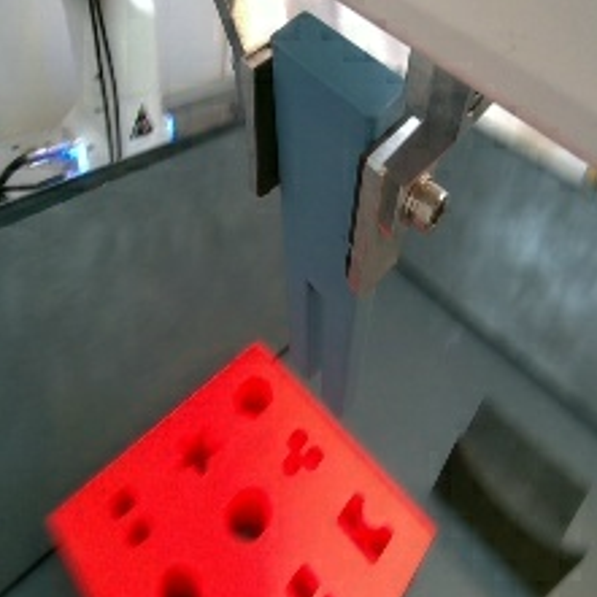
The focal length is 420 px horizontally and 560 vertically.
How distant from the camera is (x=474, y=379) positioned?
557 millimetres

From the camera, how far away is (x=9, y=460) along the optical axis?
344 mm

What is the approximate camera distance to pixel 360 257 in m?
0.13

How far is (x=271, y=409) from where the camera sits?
422 millimetres

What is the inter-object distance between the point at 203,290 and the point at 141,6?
11.25 inches

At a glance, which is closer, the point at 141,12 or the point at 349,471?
the point at 349,471

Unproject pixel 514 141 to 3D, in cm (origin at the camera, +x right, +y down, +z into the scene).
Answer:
(32.4, -17.6, 63.6)

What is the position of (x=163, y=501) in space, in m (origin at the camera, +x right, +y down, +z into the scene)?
(-0.114, 0.128, 0.352)

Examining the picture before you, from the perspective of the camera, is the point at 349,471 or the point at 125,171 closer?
the point at 349,471

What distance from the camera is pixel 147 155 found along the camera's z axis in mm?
449

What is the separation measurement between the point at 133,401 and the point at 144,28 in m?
0.36

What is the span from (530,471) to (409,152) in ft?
1.49

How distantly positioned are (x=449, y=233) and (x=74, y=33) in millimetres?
545

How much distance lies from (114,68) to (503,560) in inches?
24.00

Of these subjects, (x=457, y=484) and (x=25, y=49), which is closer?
(x=457, y=484)

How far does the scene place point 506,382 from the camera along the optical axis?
56.2 centimetres

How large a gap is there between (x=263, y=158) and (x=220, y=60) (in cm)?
99.9

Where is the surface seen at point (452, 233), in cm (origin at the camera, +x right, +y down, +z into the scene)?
(23.3, -7.4, 64.3)

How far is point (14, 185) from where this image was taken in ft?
1.97

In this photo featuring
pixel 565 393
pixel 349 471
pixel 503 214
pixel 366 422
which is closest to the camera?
pixel 349 471

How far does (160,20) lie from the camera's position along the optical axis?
0.89 m

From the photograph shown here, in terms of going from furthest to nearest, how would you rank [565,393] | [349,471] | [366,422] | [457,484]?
1. [565,393]
2. [366,422]
3. [457,484]
4. [349,471]

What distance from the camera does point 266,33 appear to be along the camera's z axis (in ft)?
0.42
